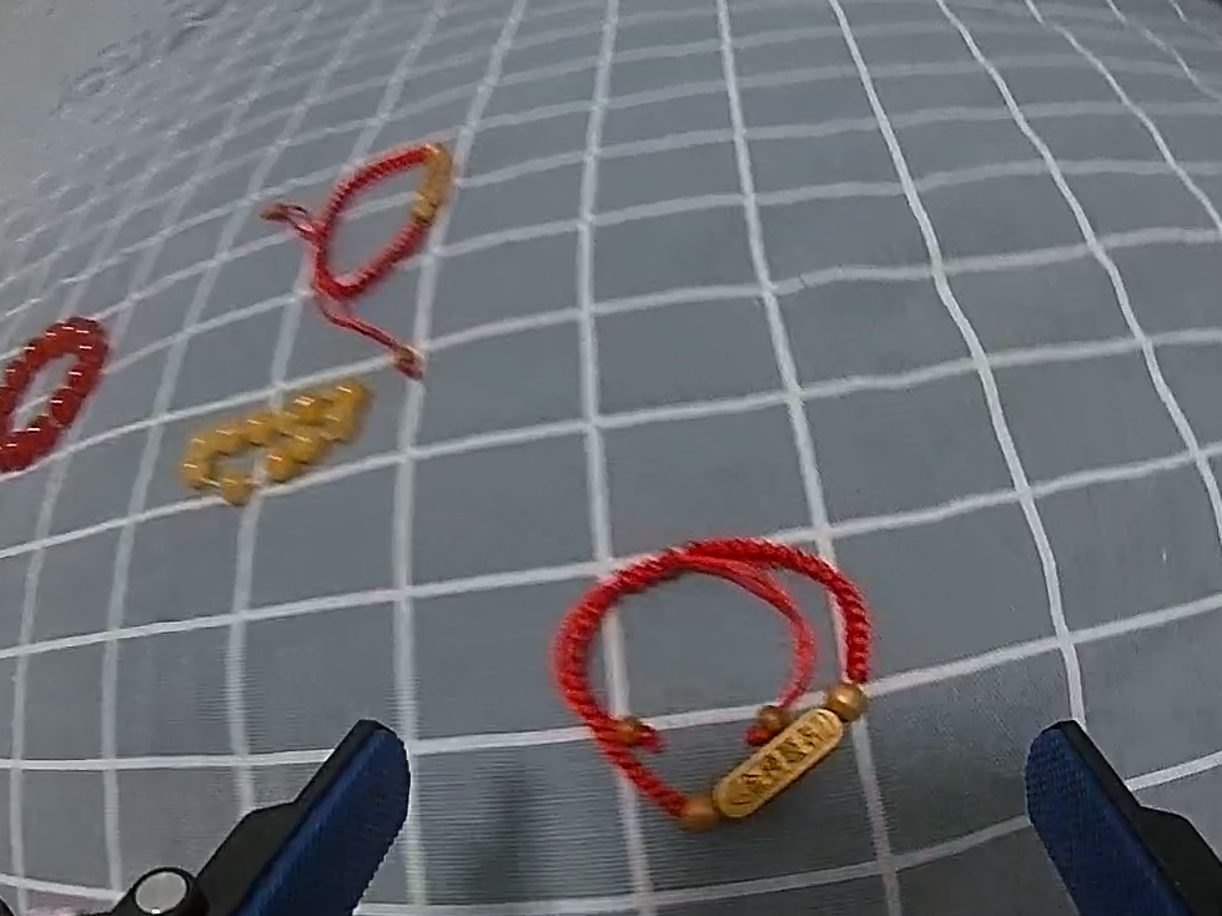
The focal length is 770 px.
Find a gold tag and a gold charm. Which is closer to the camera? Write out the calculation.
Gold tag: at (813, 734), depth ~ 14.8 cm
Gold charm: at (292, 436), depth ~ 18.9 cm
Depths: 14.8 < 18.9
Closer: gold tag
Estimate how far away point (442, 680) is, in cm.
16.2
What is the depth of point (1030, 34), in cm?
26.4
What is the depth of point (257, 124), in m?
0.28
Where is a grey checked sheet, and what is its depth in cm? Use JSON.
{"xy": [1207, 402], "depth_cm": 17.5}
